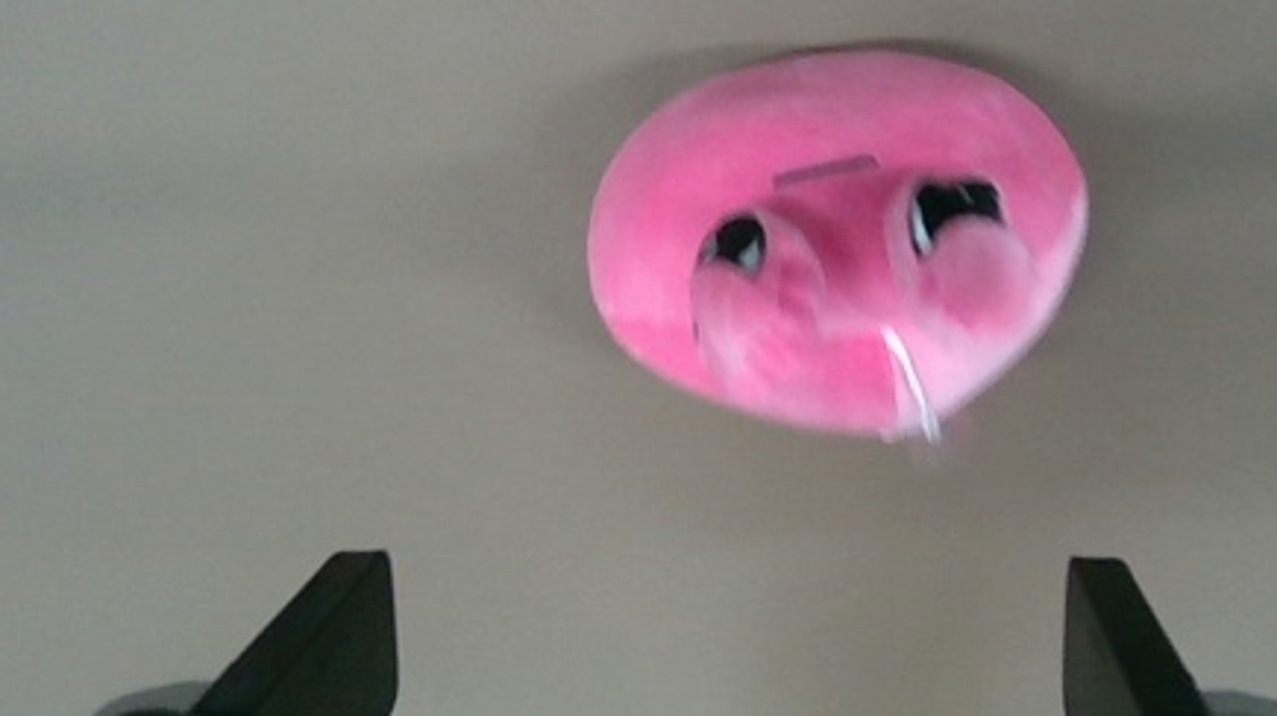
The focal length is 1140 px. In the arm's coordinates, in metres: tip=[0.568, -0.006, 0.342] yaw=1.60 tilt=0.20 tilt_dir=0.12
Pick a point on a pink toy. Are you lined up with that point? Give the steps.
Pink toy: at (835, 239)
Where the gripper would land: (753, 227)
Offset right in the picture ≈ 0.025 m
Offset up in the picture ≈ -0.010 m
Picture right, in the arm's axes = (cos(yaw), sin(yaw)) = (cos(1.60), sin(1.60)) = (-0.029, 1.000)
Picture up, in the arm's axes = (-sin(yaw), cos(yaw)) = (-1.000, -0.029)
Move = offset right × picture right + offset up × picture up = 0.025 × (-0.029, 1.000) + (-0.010) × (-1.000, -0.029) = (0.009, 0.025) m
Goal = tip + move = (0.568, -0.006) + (0.009, 0.025) = (0.577, 0.019) m
Distance to move = √(0.009² + 0.025²) = 0.027 m
Lined up (within 0.02 m)? 0.027 ≥ 0.02, so no
